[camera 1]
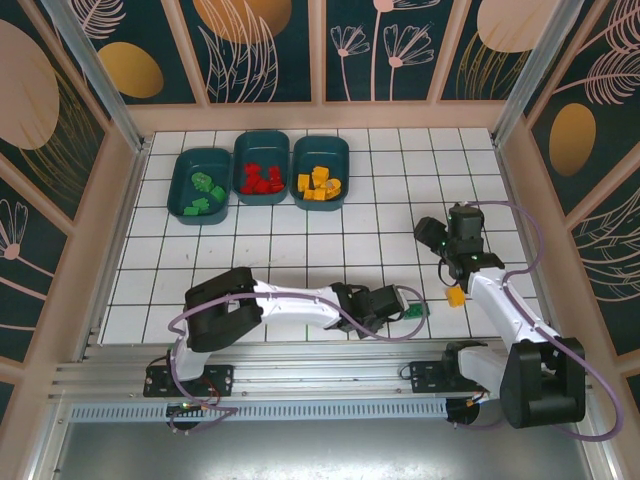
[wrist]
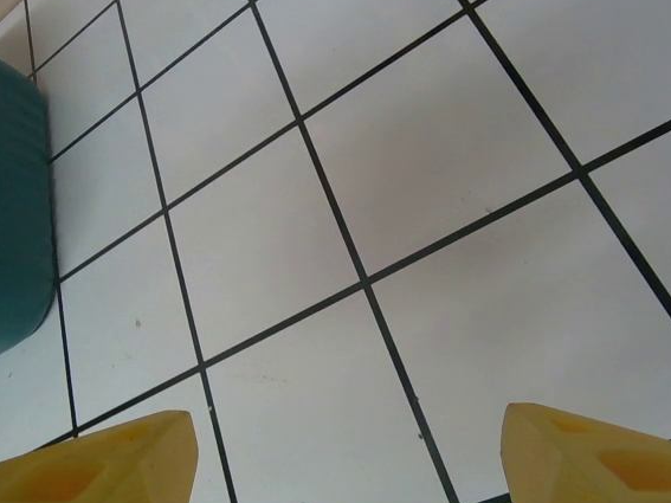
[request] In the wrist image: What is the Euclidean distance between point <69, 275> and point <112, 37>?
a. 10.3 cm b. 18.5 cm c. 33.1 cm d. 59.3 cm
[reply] b.
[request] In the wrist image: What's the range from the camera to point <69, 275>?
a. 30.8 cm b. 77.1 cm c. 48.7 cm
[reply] a.
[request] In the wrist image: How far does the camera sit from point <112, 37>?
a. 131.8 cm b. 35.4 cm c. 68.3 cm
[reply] b.
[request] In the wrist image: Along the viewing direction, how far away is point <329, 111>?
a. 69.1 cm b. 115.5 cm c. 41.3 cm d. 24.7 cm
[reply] d.
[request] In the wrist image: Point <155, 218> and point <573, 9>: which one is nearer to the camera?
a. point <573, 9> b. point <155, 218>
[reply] a.
